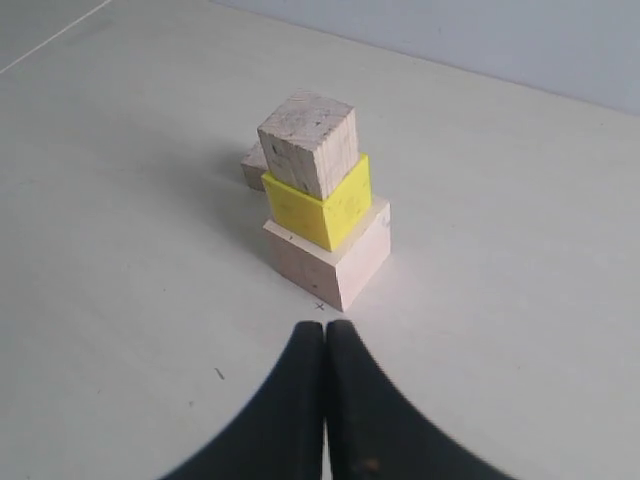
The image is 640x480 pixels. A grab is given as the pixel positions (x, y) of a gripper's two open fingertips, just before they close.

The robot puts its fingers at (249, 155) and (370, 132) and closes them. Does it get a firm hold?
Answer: Yes

